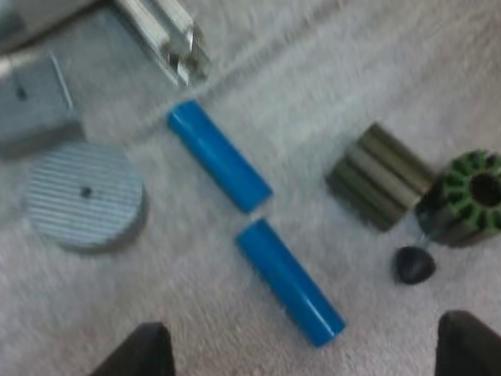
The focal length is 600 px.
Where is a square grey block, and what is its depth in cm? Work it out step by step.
Position in the image: (23, 97)
Edges: (9, 54), (40, 148)
Size in pixels = √((40 - 9)² + (148 - 54)²) = 99 px
Physical size ≈ 4.5 cm
Distance = focal length · physical size / size in pixels = 600 · 4.5 / 99 = 27.3 cm
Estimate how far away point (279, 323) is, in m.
0.287
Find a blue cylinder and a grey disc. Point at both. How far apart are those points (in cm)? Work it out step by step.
Blue cylinder: at (259, 242), depth ≈ 28.3 cm
Grey disc: at (84, 195), depth ≈ 26.6 cm
Offset across the image ≈ 7.9 cm
Depth offset = 28.3 - 26.6 = 1.7 cm
Total distance = √(offset across the image² + depth offset²) = √(7.9² + 1.7²) = 8.1 cm
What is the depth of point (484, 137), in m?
0.334
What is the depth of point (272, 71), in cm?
33.1
